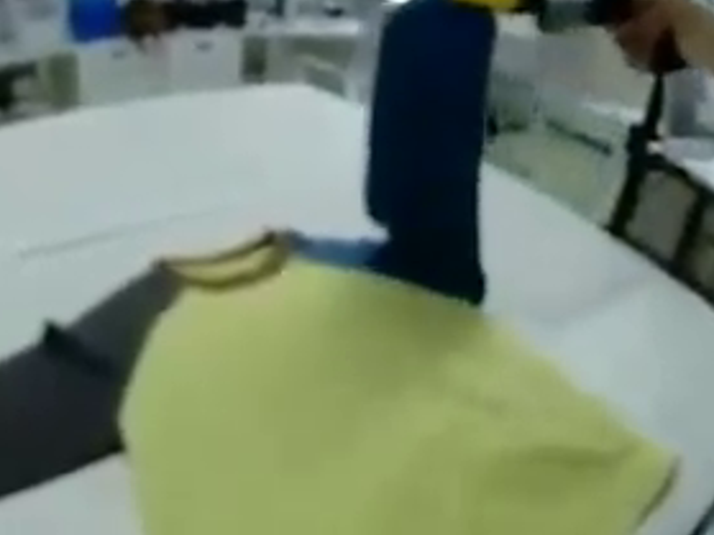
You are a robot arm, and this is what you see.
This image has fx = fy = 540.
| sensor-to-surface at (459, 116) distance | 39.9 centimeters |
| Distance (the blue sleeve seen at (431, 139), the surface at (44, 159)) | 63.5 centimeters |
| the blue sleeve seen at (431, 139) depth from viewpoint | 41.4 centimeters |
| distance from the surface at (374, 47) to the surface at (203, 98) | 137.0 centimeters |
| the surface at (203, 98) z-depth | 110.9 centimeters |
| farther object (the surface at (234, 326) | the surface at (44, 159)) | the surface at (44, 159) |
